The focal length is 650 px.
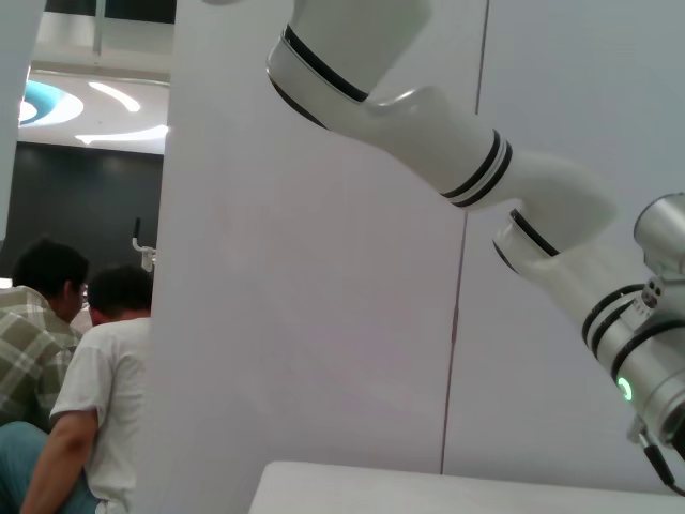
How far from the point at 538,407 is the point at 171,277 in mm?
449

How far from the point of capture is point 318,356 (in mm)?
747

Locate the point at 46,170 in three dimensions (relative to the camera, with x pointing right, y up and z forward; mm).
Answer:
(-1545, 449, 3335)

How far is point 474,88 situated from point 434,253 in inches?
7.74

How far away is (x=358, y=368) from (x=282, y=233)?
179mm

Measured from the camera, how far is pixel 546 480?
74.7 cm

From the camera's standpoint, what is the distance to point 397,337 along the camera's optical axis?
2.451 feet

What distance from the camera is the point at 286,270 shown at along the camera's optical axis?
2.460ft

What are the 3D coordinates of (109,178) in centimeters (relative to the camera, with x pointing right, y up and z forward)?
(-123.0, 41.3, 334.4)

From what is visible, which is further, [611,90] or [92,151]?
[92,151]

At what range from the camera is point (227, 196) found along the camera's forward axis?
755 mm

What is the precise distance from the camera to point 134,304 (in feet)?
5.085

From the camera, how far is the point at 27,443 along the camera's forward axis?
54.02 inches

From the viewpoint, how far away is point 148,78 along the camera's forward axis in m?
2.662

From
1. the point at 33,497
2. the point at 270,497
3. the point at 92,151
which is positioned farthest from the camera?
the point at 92,151

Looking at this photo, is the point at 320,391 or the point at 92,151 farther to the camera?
the point at 92,151

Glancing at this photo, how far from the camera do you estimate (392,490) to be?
0.663 metres

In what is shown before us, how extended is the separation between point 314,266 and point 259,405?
172mm

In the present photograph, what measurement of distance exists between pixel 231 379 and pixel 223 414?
41 mm

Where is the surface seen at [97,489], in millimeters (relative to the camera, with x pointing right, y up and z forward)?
(-521, -479, 1355)

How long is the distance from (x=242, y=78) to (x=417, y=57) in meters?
0.205

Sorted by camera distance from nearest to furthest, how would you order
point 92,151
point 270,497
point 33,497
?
point 270,497
point 33,497
point 92,151

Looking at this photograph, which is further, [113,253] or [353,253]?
[113,253]
